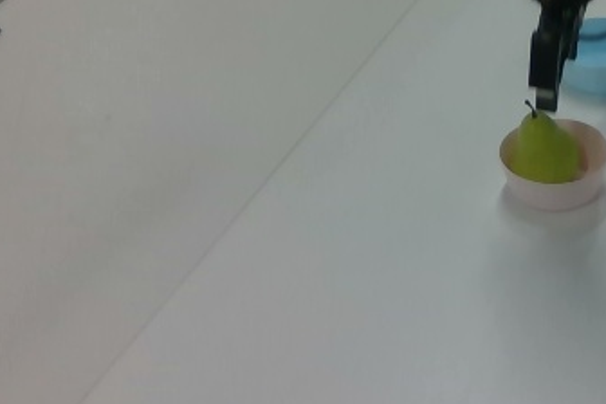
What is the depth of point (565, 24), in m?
1.04
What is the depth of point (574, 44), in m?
1.15
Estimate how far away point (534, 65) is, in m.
1.04
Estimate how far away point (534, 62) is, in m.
1.03
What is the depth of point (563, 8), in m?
1.03
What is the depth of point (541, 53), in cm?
102.7
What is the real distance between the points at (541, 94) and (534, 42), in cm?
7.1
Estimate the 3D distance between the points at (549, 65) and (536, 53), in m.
0.02
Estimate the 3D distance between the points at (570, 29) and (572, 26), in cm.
0.4
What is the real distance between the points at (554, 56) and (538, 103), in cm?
7.3
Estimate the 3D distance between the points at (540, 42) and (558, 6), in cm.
3.8
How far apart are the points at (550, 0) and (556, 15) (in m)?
0.02
